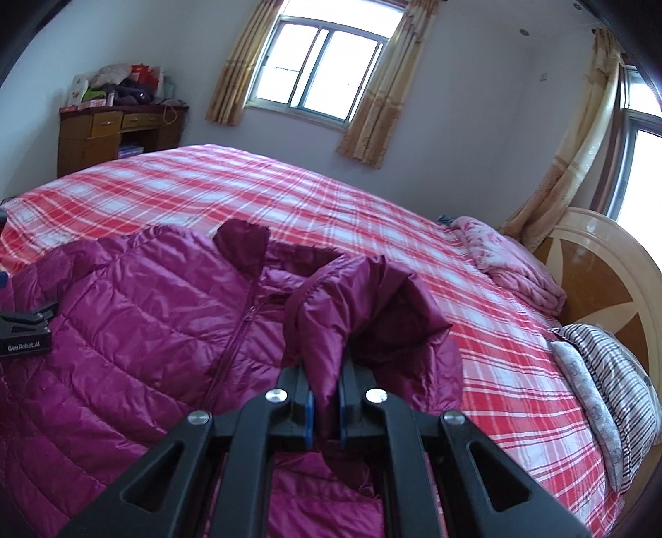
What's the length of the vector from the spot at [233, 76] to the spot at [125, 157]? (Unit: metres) 1.15 m
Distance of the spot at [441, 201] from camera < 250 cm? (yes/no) yes
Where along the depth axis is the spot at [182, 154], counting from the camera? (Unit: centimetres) 85 cm
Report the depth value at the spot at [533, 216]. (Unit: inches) 42 in
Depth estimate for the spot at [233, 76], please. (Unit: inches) 62 in
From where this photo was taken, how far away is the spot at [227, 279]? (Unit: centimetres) 29 cm
